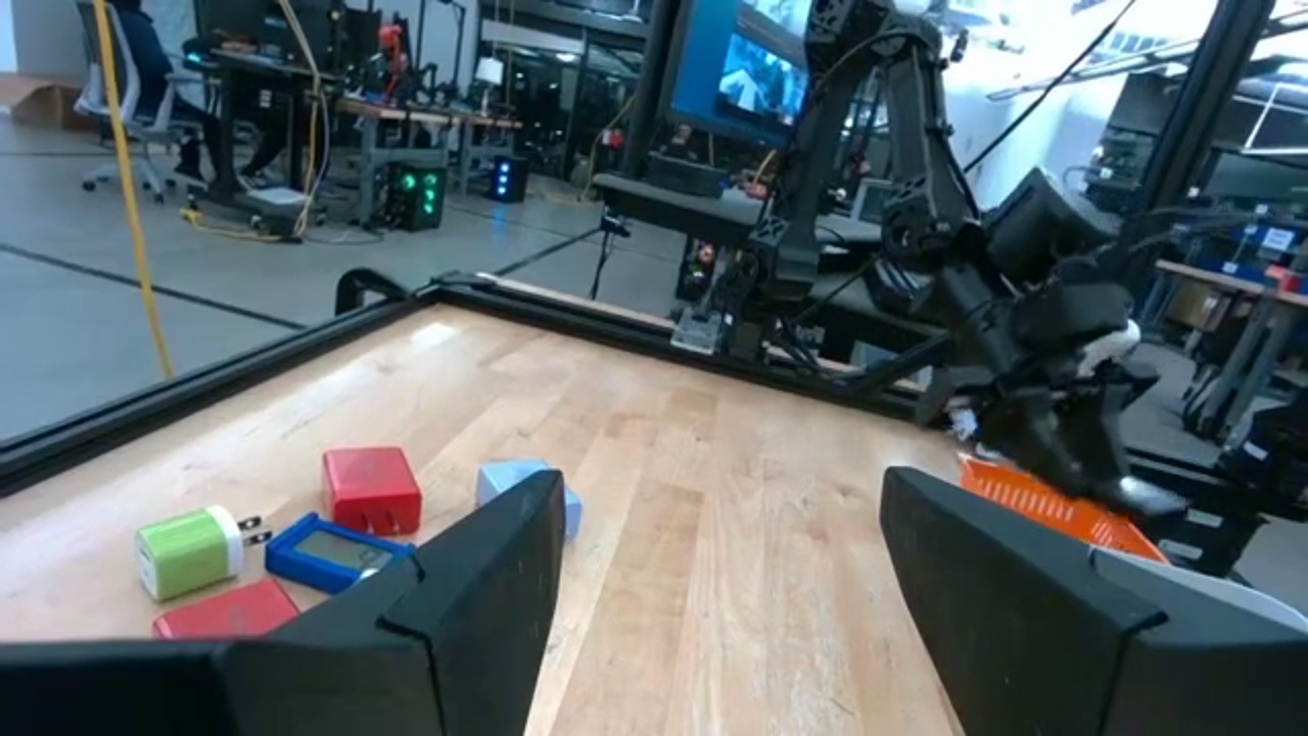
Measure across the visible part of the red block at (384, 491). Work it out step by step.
Real size: about 4.9 cm
Opposite edges: (325, 491), (419, 491)
Size in pixels = 419 - 325 = 94 px
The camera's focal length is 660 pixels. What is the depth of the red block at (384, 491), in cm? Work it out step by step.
Depth = focal length * real size / size in pixels = 660 * 4.9 / 94 = 34.4 cm
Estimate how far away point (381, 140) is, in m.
4.284
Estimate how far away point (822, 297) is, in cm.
103.8
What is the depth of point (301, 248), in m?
3.774
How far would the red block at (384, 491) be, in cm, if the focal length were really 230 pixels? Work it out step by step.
Depth = focal length * real size / size in pixels = 230 * 4.9 / 94 = 12.0 cm
